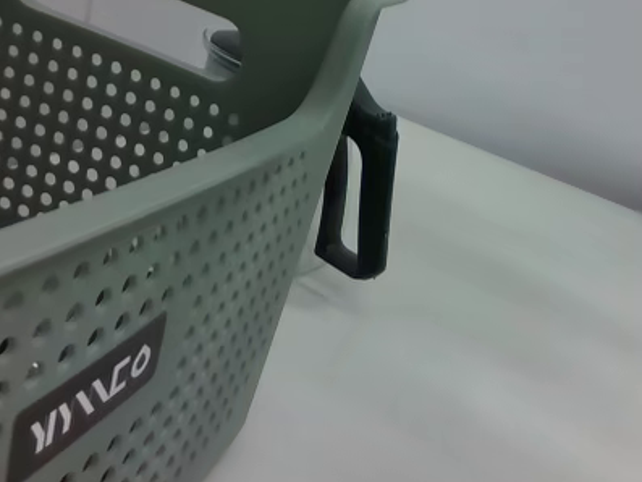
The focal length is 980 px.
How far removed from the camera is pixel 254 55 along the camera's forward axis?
0.397 metres

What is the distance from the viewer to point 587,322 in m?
0.630

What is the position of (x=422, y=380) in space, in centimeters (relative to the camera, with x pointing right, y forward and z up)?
(5.1, 50.1, -7.1)

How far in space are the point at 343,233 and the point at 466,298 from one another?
86 millimetres

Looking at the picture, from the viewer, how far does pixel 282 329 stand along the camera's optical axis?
511 millimetres

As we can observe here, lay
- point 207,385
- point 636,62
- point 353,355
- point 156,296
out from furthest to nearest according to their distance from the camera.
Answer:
1. point 636,62
2. point 353,355
3. point 207,385
4. point 156,296

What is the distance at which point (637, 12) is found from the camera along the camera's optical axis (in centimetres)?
86.0

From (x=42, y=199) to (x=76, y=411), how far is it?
0.241 m

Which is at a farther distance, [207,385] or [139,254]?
[207,385]

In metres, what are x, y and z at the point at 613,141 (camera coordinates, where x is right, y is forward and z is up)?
(0.267, 0.903, 0.091)

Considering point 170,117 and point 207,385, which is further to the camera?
point 170,117

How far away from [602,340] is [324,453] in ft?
0.846

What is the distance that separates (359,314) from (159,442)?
268 mm

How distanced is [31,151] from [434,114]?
57.7 centimetres

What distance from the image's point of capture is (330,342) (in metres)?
0.511

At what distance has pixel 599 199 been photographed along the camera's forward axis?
0.884 m

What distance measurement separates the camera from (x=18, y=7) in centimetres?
42.7

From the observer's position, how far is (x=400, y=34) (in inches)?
37.40

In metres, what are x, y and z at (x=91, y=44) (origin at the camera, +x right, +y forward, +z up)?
(-0.100, 0.425, 0.086)

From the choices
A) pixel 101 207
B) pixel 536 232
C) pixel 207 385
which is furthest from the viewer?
pixel 536 232

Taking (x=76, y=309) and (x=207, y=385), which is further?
(x=207, y=385)

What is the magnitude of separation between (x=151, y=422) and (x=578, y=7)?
711mm

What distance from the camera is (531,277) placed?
67.2 cm
